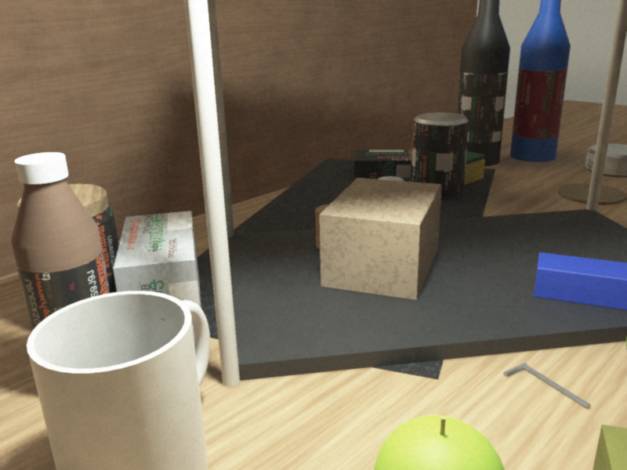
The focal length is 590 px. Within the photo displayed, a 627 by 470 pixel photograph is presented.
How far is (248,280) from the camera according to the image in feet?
1.85

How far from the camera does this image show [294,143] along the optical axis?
1291 mm

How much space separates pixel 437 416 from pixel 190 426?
136 mm

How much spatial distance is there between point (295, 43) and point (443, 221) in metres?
0.68

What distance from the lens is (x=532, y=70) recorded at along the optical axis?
946mm

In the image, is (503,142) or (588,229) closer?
(588,229)

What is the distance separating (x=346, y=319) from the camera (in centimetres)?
49.1

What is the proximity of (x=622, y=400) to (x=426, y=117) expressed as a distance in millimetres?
486

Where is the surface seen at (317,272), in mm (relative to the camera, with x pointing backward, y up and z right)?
(-578, -37, 3)

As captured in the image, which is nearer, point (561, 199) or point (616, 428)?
point (616, 428)

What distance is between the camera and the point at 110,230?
0.49 m

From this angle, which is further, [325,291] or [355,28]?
[355,28]

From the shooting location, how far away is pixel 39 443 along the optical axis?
1.251 feet

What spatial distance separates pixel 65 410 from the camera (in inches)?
11.42

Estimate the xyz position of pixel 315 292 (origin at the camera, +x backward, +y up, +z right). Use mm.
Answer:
(-537, -53, 2)

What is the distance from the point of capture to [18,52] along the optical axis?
848 millimetres

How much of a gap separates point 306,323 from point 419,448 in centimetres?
21.3
